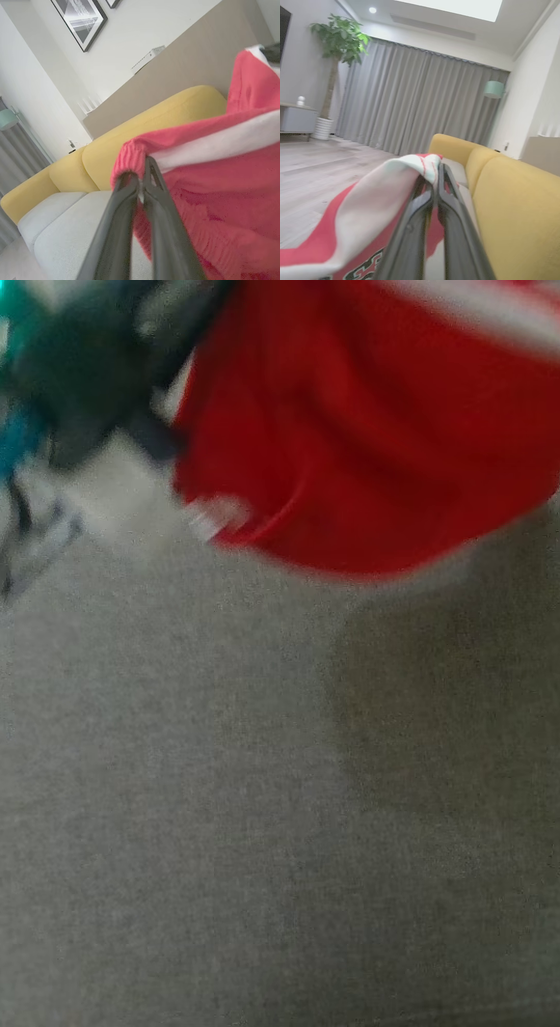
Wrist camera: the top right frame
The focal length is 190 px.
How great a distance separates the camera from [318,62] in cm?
329.0

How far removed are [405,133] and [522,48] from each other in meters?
2.446

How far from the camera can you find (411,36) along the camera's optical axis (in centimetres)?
379.0

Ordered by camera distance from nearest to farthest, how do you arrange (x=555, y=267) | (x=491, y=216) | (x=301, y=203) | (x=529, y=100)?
(x=555, y=267) → (x=491, y=216) → (x=301, y=203) → (x=529, y=100)

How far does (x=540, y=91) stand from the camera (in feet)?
5.472

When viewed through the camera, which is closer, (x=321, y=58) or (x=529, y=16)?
(x=529, y=16)

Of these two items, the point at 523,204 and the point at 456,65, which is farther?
the point at 456,65

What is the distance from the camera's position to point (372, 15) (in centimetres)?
372.2

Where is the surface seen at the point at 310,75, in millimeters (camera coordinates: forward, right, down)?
(3171, -1706, -991)

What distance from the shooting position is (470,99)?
3.666 metres

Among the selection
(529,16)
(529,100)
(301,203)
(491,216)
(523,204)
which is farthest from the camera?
(529,16)

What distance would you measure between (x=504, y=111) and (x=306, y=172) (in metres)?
2.725

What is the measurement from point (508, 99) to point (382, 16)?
2688mm

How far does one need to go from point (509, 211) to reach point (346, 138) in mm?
3898

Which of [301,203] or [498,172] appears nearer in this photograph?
[498,172]

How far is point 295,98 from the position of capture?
3019 millimetres

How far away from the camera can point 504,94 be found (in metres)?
3.410

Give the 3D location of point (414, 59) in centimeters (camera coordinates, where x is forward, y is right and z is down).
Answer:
(385.2, -11.0, -155.7)

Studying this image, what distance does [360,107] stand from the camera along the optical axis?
404.3 cm

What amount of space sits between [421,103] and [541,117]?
2.490 m

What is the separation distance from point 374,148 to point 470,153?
2.006 metres

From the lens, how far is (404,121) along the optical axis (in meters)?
3.889

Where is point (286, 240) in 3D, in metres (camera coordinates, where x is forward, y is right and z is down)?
(0.978, -0.688, 0.515)
